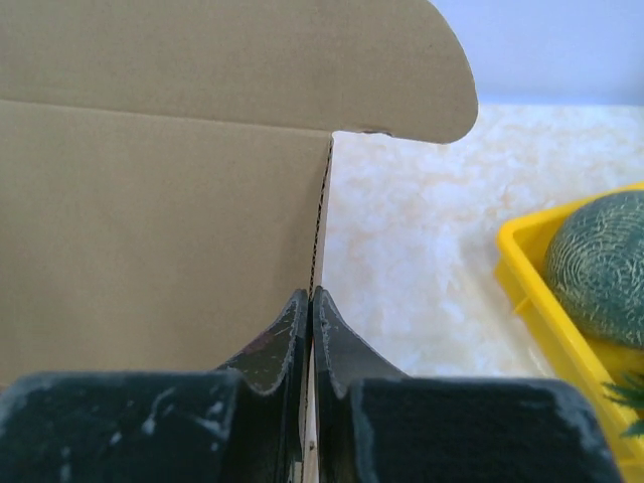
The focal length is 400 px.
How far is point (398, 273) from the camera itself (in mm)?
380

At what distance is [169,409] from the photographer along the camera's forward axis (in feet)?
0.104

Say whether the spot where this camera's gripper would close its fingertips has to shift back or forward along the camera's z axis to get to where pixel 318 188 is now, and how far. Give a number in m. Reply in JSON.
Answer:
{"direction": "forward", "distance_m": 0.031}

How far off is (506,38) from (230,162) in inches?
16.74

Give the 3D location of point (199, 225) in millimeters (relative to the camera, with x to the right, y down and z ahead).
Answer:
(-59, -9, 189)

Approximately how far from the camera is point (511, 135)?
47.7 cm

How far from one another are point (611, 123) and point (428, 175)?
0.254m

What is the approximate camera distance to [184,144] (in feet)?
0.580

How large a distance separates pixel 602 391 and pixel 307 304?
245 mm

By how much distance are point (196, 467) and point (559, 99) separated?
24.20 inches

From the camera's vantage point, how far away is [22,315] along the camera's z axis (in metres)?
0.225

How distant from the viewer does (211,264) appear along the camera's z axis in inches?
7.70

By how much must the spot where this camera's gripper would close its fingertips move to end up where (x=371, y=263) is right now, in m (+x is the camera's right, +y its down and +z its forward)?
(0.052, -0.002, 0.238)

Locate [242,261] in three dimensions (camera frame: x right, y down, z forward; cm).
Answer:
(-3.9, 0.8, 19.4)

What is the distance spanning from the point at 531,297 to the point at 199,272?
0.250 metres

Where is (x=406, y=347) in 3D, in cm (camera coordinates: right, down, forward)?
(7.3, 8.9, 34.1)

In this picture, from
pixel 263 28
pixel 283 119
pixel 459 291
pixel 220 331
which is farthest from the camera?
pixel 459 291

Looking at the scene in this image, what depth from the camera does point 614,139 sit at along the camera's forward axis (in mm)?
470

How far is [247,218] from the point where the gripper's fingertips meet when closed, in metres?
0.059

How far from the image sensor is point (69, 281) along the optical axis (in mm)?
214

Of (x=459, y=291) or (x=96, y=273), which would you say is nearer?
(x=96, y=273)

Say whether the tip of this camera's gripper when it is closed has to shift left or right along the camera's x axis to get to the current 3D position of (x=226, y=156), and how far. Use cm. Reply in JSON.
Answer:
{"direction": "left", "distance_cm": 3.9}

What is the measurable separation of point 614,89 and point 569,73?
0.070 meters

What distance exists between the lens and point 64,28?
16.2cm

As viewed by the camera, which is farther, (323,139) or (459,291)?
(459,291)

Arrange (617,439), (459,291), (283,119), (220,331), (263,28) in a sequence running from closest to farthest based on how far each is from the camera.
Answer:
(263,28), (283,119), (220,331), (617,439), (459,291)

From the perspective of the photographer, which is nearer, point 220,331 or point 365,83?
point 365,83
